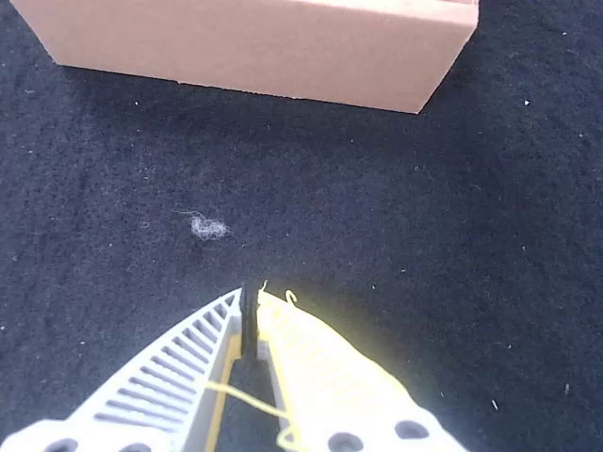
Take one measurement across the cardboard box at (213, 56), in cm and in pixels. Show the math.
Actual size ~ 17.3 cm
Edge pixels: (51, 56), (457, 56)
Size in pixels = 457 - 51 = 406 px
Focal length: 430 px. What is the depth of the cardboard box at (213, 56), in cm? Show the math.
Depth = focal length * actual size / size in pixels = 430 * 17.3 / 406 = 18.3 cm
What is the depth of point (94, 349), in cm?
16.3
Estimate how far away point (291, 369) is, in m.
0.10
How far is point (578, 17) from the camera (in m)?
0.21
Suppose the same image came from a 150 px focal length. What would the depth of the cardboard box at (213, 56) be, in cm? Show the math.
Depth = focal length * actual size / size in pixels = 150 * 17.3 / 406 = 6.4 cm
